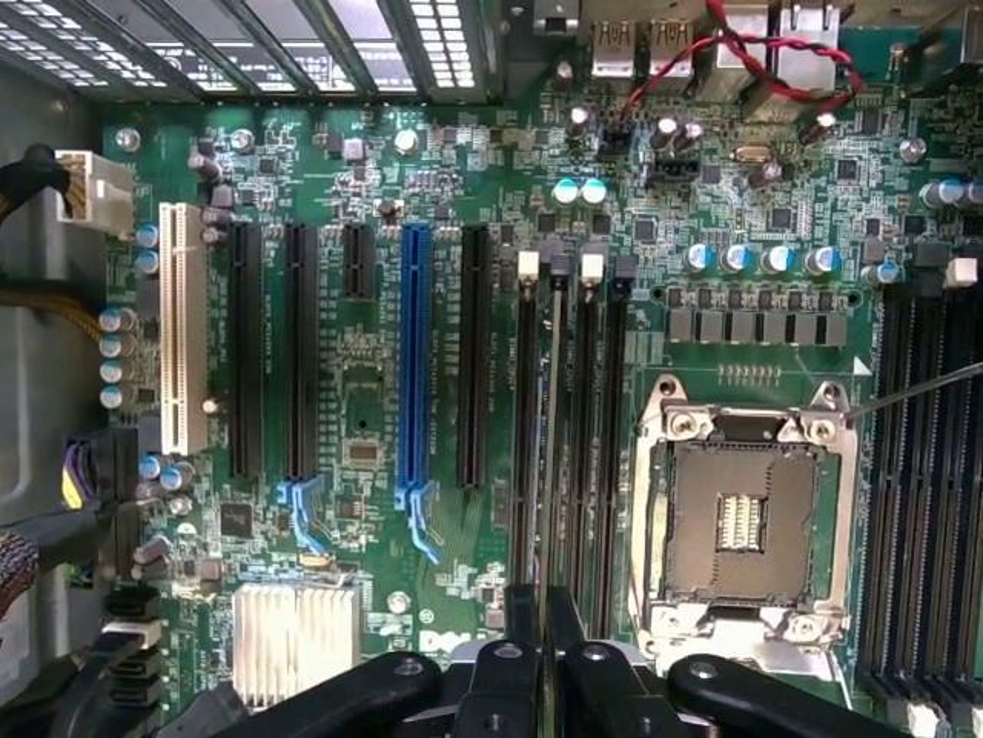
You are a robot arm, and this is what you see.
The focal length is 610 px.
Which half of the picture would contain the empty processor socket, left or right, after a flip that keeps the top and bottom edges where they are?
Answer: Left.
If a push sent the empty processor socket sliding toward the ribbed silver heatsink, which direction would it head from the camera's viewpoint, right or left?
Answer: Left.
If someone accidentally deleted half the image and the ribbed silver heatsink survived, which half went, right or left?
Answer: Right.
